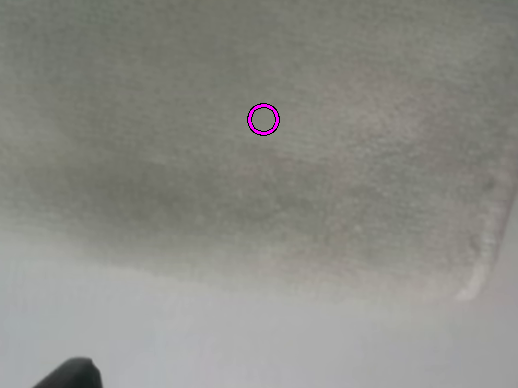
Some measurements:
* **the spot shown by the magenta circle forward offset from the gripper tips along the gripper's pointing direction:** 39 millimetres
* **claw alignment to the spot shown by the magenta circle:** left by 9 millimetres; up by 40 millimetres
